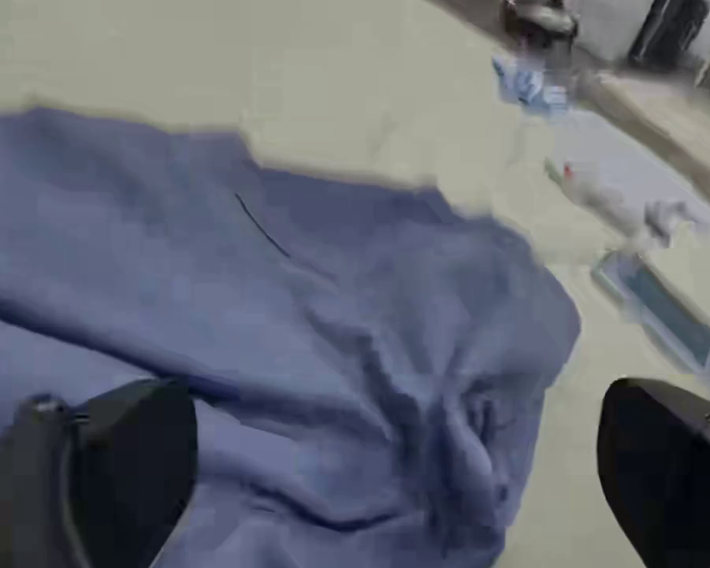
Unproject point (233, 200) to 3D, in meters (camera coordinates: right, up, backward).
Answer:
(-0.080, 0.052, -0.285)

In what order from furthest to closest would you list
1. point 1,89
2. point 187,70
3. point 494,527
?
point 187,70 → point 1,89 → point 494,527

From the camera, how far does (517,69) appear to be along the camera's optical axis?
63.1 cm

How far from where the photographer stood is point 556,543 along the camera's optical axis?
0.674ft

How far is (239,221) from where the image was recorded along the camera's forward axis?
0.904 feet

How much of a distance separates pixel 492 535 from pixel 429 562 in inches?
1.21

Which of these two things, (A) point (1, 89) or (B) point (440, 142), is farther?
(B) point (440, 142)

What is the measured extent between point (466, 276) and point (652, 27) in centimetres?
537.3

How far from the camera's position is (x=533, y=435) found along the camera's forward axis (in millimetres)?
235

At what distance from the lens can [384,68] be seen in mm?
527

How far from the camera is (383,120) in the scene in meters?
0.430

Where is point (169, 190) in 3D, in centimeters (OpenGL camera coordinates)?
(-12.0, 5.5, -27.0)

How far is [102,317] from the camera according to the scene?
0.676 feet

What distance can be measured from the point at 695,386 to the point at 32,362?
440mm

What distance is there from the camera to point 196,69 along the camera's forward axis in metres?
0.393

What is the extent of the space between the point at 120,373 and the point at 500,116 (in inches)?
20.56

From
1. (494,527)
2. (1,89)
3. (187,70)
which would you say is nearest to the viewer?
(494,527)

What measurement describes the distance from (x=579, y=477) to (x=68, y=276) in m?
0.303

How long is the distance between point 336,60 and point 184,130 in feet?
0.830

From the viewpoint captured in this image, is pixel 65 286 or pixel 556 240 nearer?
pixel 65 286

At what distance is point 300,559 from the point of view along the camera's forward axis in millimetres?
176

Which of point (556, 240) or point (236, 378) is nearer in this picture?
point (236, 378)

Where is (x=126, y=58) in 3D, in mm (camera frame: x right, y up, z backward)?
(-235, 210, -372)
